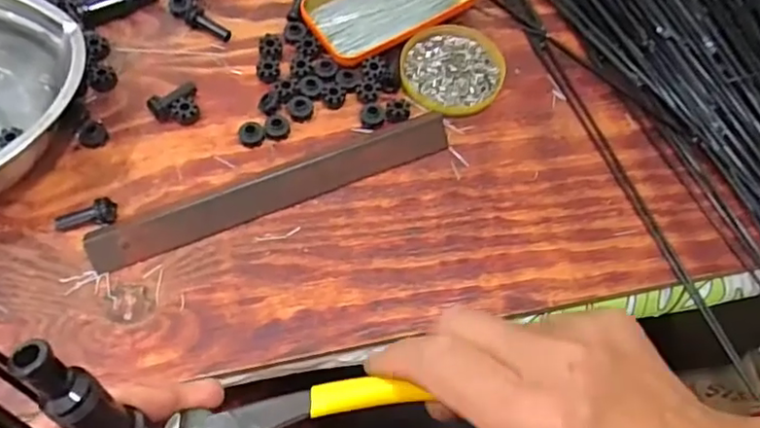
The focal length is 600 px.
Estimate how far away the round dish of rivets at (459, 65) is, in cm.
48.6
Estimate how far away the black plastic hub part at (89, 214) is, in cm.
41.1
